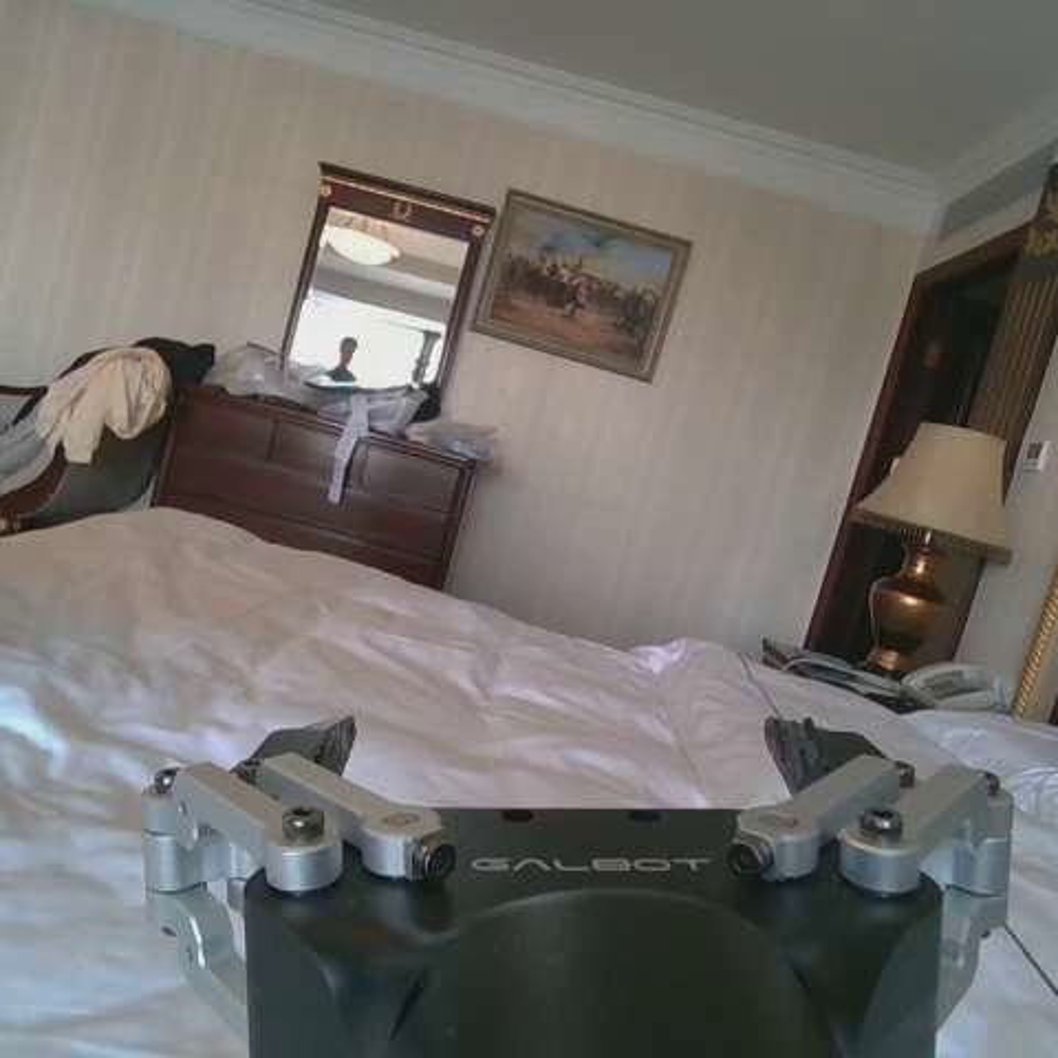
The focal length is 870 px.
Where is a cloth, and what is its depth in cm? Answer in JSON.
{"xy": [120, 391], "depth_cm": 298.1}
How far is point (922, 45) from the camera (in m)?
2.720
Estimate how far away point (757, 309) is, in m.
3.709
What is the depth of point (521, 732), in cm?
103.1
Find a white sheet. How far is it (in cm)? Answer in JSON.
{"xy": [12, 682], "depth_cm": 77.8}
